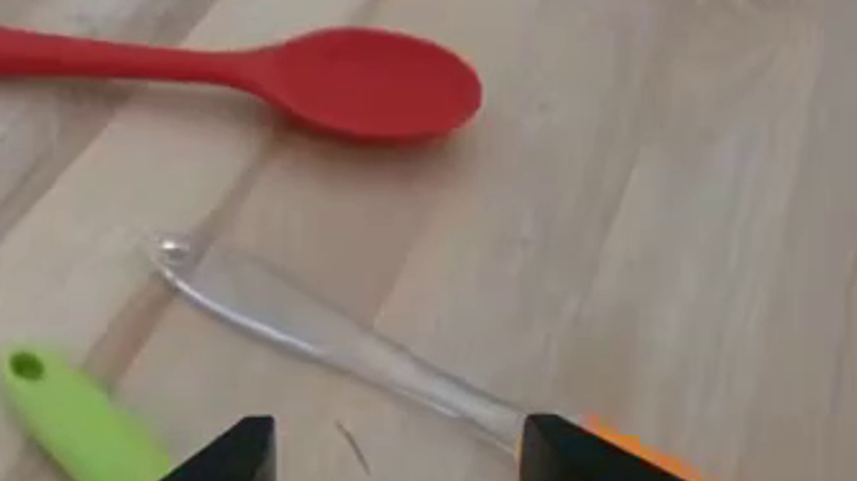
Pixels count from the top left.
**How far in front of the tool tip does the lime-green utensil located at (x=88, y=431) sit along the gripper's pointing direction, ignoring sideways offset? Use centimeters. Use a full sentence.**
Moving straight along its axis, the tool tip reaches the level of the lime-green utensil located at (x=88, y=431) after 6.1 cm.

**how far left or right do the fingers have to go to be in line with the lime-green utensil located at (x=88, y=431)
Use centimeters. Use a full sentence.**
Lining my fingers up with the lime-green utensil located at (x=88, y=431) takes a sideways move of 6.0 cm left.

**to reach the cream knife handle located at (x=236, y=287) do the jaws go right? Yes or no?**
No.

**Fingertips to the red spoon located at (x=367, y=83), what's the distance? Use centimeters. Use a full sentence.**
The gap from the gripper tips to the red spoon located at (x=367, y=83) is around 15.0 cm.

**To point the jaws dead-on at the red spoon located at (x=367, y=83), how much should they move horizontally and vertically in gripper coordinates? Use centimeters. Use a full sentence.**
Aligning the claw with the red spoon located at (x=367, y=83) in the gripper's own frame takes 0.4 cm right and 3.2 cm up.

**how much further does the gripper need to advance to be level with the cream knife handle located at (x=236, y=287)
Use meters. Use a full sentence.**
To be level with the cream knife handle located at (x=236, y=287), the gripper must still advance 0.101 m.

